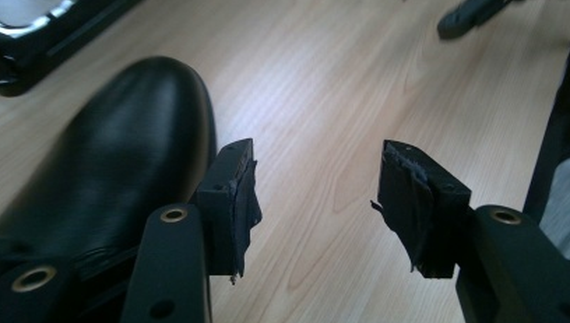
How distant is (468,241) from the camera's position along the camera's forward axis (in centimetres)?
7.0

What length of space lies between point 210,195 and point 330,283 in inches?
5.69

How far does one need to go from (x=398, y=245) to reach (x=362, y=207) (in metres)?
0.035

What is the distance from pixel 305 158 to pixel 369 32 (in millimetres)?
143

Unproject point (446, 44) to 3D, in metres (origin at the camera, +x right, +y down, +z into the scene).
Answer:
(0.155, -0.113, 0.287)

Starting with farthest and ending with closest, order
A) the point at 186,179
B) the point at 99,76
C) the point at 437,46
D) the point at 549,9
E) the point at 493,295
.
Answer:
the point at 549,9, the point at 437,46, the point at 99,76, the point at 186,179, the point at 493,295

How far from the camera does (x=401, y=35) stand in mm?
281

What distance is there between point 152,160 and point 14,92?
0.112 metres

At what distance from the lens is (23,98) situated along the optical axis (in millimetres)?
201

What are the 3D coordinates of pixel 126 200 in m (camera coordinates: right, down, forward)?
(-0.085, 0.021, 0.162)

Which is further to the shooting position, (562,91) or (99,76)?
(562,91)

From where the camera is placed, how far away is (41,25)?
20.9 centimetres

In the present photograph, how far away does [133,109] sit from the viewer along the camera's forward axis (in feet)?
0.606

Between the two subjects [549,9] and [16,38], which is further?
[549,9]

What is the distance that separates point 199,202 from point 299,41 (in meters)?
0.218

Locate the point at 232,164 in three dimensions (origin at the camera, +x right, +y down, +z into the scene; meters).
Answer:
(-0.015, 0.001, 0.089)

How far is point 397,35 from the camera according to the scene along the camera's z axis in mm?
280

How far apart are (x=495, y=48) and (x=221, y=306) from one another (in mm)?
337

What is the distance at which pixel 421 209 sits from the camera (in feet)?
0.256

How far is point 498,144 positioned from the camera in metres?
0.254

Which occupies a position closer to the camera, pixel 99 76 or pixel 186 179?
pixel 186 179

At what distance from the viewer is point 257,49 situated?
0.247m

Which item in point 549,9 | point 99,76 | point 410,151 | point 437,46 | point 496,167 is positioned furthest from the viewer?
point 549,9
